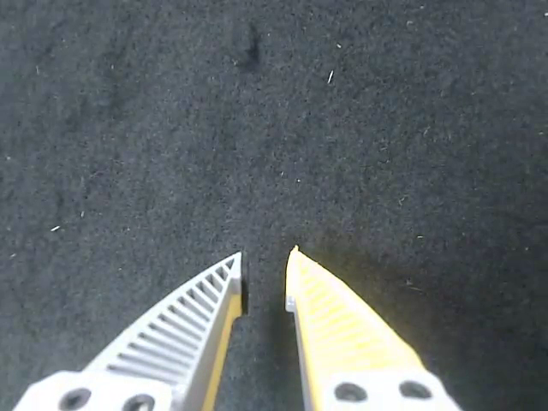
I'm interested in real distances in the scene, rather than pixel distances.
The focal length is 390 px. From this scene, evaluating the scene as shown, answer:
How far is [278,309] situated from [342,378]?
0.07 meters

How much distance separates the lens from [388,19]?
16.2 centimetres

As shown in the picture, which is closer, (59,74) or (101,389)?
(101,389)

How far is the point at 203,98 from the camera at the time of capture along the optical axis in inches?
6.40

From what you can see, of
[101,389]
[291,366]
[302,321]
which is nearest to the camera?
[101,389]

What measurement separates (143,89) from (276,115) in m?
0.06

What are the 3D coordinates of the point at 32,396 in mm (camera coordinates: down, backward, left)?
(35, -70, 42)

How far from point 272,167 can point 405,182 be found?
0.05 meters

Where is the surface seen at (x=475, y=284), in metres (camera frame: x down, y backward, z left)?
(0.030, -0.139, -0.075)

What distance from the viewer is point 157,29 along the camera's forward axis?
17.2 cm

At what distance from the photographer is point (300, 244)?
0.483 feet

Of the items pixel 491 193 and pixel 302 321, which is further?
pixel 491 193

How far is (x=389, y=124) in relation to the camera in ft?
0.50

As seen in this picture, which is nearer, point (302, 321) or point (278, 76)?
point (302, 321)

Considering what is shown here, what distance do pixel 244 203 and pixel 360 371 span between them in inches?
3.26

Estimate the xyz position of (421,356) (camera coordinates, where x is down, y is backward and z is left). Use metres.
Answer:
(0.054, -0.136, -0.055)

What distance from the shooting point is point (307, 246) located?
147 millimetres

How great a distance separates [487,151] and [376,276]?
0.207 ft

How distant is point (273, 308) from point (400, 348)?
0.203ft

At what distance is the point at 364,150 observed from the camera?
15.2 cm

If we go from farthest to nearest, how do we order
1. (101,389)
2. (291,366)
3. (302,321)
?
(291,366), (302,321), (101,389)

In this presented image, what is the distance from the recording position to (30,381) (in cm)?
14.7

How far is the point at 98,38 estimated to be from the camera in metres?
0.17
